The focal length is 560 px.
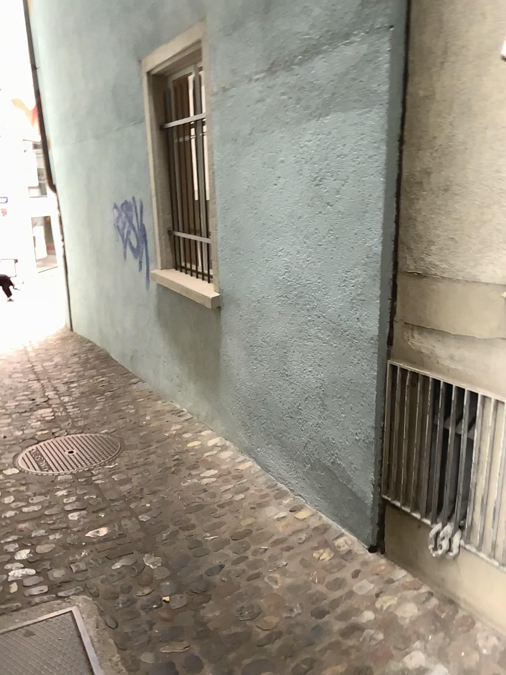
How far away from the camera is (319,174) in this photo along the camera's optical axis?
247 cm

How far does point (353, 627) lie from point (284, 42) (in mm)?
2493

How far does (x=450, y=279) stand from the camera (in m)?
1.98

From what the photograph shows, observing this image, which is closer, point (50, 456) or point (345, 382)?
point (345, 382)

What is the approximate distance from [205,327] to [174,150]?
1410 millimetres

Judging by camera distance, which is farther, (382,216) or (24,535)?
(24,535)

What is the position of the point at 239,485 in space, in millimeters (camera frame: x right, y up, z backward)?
(-70, -903, -3264)

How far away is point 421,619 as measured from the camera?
2098mm

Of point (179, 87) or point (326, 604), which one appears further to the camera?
point (179, 87)

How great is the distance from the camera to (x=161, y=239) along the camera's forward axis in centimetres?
465

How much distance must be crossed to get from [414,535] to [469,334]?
907 millimetres

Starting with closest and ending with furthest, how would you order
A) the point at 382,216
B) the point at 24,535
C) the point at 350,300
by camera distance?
the point at 382,216
the point at 350,300
the point at 24,535

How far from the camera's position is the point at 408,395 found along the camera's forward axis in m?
2.26

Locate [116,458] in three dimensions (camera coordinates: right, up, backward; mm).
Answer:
(-910, -861, -3752)

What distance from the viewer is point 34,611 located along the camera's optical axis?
7.41ft

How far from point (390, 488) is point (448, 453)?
1.28 feet

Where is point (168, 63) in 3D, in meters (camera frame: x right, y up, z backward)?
(-0.58, 1.87, -3.93)

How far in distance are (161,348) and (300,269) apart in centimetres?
244

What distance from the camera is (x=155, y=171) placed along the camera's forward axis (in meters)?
4.58

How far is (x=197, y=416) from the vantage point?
14.3 feet

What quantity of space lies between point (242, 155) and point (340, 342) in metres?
1.29

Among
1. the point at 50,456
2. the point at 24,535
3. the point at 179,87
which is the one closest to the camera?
the point at 24,535

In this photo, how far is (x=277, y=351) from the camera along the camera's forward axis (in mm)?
3074
